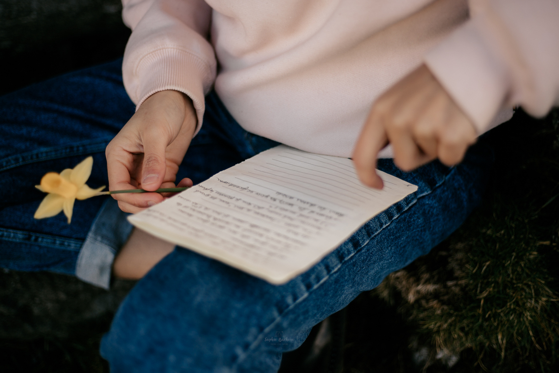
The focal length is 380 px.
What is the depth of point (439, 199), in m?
0.423
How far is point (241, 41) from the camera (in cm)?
42.6
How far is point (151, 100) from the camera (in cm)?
42.5
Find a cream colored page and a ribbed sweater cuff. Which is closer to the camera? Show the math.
Cream colored page: at (271, 212), depth ≈ 31.7 cm
Ribbed sweater cuff: at (471, 73), depth ≈ 26.6 cm
Compare the depths: 26.6 < 31.7
Closer: ribbed sweater cuff
